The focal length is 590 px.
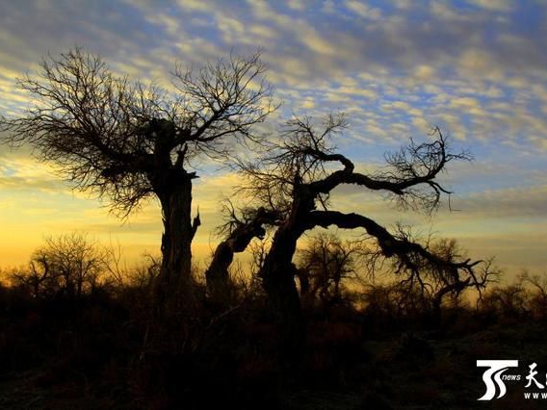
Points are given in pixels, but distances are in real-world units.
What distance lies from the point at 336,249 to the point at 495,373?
20382 millimetres

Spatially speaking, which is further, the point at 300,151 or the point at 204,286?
the point at 300,151

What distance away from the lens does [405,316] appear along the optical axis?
31.7 meters

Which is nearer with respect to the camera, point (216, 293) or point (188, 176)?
point (216, 293)

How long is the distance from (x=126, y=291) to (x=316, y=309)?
17774mm

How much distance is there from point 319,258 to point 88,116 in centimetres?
2056

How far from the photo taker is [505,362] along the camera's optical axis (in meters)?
16.8

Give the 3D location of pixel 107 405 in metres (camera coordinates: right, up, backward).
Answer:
(-3.16, -3.82, -11.27)

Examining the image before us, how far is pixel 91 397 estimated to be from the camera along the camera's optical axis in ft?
38.8

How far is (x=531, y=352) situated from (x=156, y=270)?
12188 millimetres

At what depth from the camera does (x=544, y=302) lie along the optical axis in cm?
3599

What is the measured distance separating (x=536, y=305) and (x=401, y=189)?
24447 mm

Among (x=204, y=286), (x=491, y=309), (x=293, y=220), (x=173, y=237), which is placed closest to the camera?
(x=204, y=286)

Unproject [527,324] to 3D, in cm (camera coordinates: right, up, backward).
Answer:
(971, -459, -2239)

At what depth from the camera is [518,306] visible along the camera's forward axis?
36.4m

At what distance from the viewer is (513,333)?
20554mm

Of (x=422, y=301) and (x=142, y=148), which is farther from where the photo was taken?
(x=142, y=148)

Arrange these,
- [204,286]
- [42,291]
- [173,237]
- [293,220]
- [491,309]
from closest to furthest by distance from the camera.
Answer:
1. [204,286]
2. [293,220]
3. [173,237]
4. [42,291]
5. [491,309]

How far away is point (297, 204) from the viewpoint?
49.6ft

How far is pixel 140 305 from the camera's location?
38.3ft

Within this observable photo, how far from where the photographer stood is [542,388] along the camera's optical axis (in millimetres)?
14468

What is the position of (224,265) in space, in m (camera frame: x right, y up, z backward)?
(-1.50, -1.86, -18.20)

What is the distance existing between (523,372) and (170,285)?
10013 millimetres
